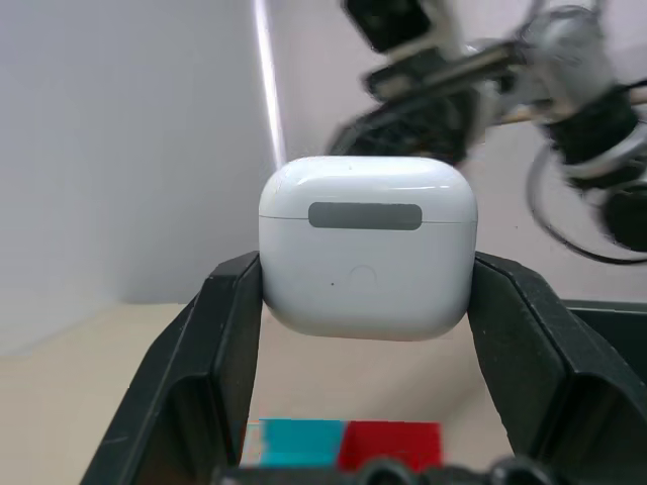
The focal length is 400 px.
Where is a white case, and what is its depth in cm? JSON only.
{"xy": [368, 247], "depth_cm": 8.9}
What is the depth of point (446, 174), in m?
0.088
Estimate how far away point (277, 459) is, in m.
0.308
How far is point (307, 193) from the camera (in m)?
0.089
